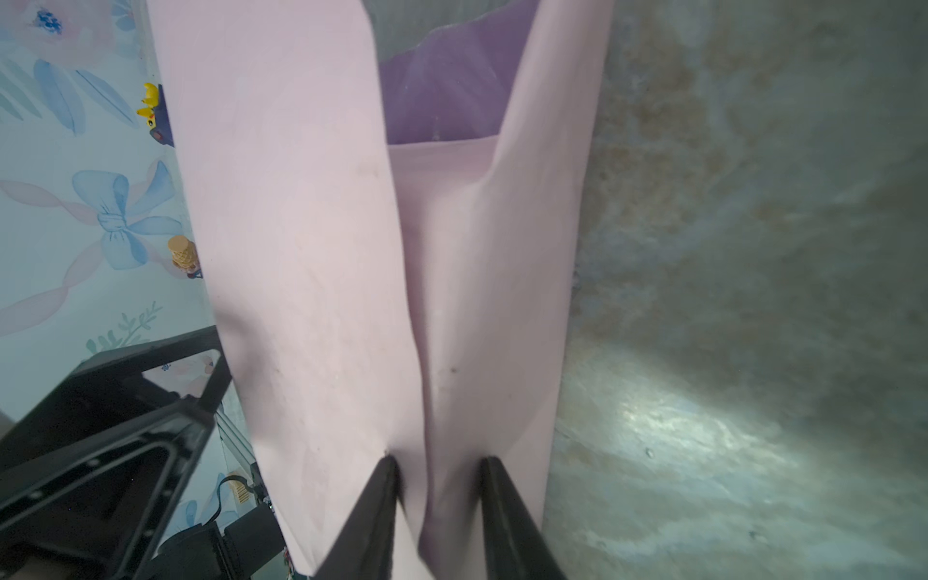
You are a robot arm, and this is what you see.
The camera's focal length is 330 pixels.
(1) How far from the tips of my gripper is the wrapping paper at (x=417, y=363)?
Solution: 4 cm
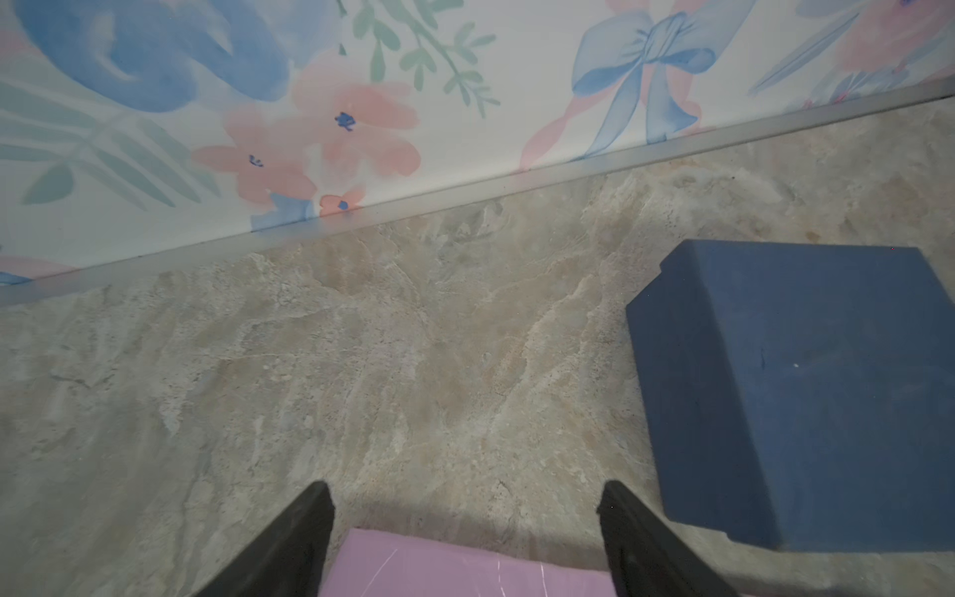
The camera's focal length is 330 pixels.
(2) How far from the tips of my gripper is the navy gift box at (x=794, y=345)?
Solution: 17 cm
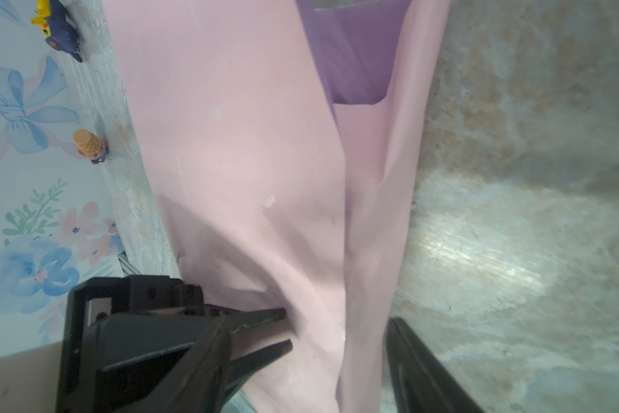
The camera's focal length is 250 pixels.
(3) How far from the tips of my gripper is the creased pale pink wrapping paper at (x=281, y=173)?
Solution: 6 cm
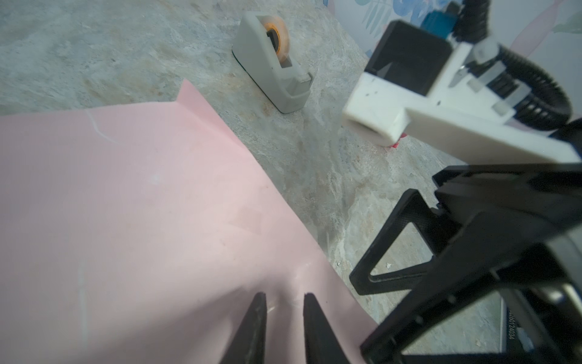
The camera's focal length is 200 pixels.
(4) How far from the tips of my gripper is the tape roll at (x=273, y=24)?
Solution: 28 cm
